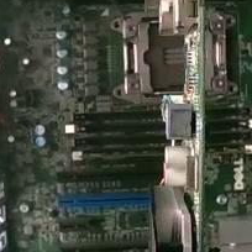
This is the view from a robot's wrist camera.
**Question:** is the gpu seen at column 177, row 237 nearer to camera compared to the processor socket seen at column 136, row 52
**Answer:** Yes

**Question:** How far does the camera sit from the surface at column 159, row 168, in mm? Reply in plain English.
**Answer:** Relative to the camera, the surface at column 159, row 168 sits at a depth of 403 mm.

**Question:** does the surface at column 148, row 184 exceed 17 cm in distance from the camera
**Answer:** Yes

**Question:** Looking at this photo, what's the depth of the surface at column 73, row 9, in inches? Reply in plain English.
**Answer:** The distance from the camera to the surface at column 73, row 9 is 15.8 in.

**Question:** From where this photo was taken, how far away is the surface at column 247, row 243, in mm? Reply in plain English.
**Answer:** The camera is separated from the surface at column 247, row 243 by 401 mm.

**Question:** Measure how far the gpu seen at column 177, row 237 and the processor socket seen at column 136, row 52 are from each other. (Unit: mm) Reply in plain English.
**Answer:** The distance of the gpu seen at column 177, row 237 from the processor socket seen at column 136, row 52 is about 275 mm.

